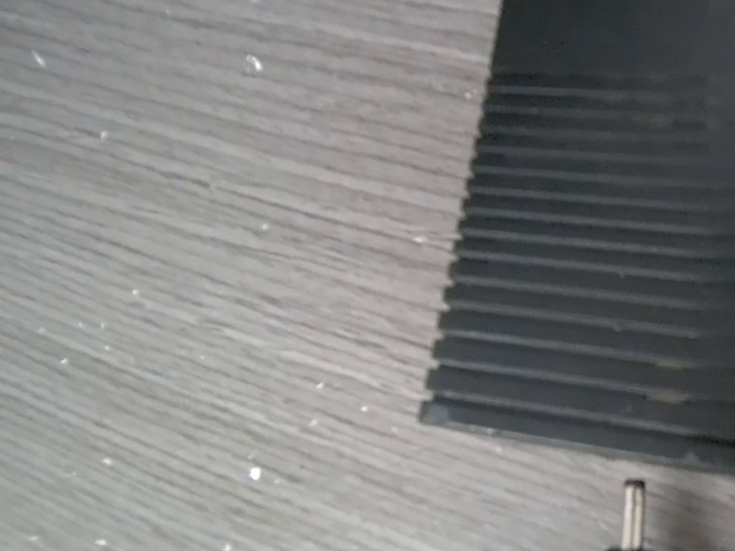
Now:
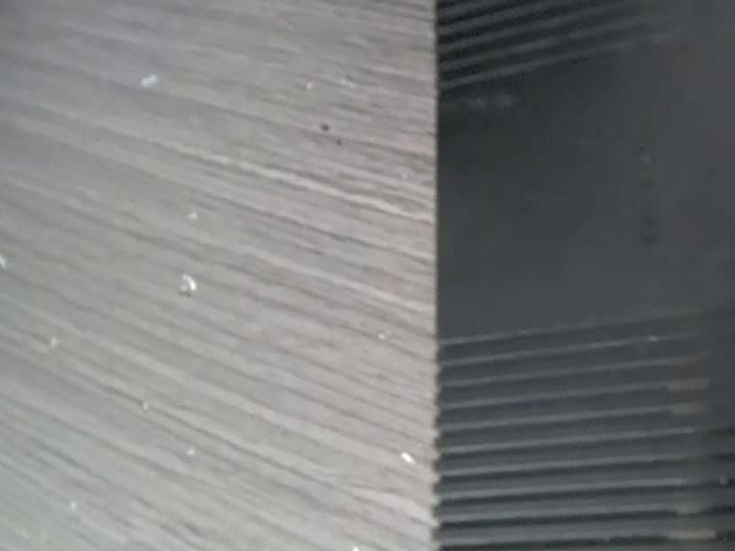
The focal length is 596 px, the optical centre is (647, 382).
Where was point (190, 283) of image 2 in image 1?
[255, 63]
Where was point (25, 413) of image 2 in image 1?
[75, 208]
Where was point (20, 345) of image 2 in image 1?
[66, 141]
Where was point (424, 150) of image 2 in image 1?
out of view
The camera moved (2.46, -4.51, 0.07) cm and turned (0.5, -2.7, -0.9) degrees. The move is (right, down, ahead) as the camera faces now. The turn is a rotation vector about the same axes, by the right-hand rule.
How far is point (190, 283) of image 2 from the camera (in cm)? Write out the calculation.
Match in image 1: (255, 63)
Lens distortion: small, but non-square pixels can throw off triangulation
Depth by eye ≈ 13.6 cm
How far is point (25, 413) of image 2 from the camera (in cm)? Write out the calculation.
Match in image 1: (75, 208)
Lens distortion: small, but non-square pixels can throw off triangulation
Depth by eye ≈ 14.2 cm
